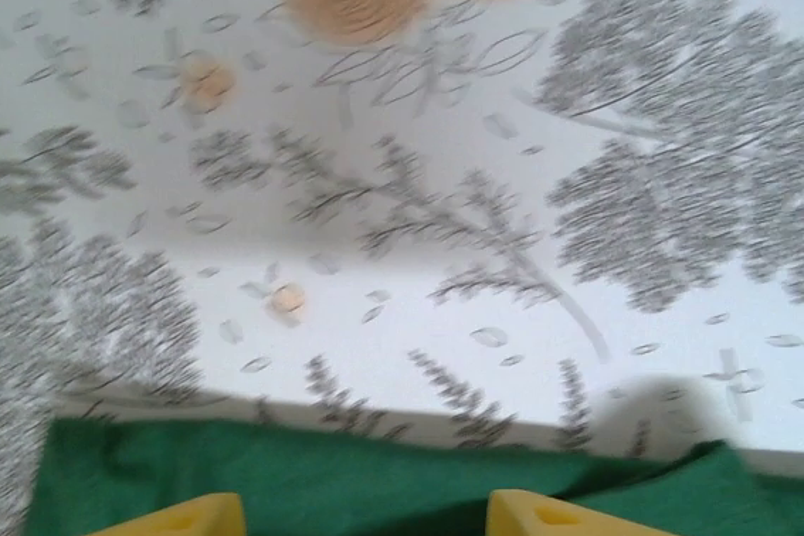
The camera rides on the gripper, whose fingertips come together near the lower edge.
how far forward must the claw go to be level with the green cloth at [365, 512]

approximately 0.046 metres

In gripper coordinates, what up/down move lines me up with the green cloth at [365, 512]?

down: 0.046 metres

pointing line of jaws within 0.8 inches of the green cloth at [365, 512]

no

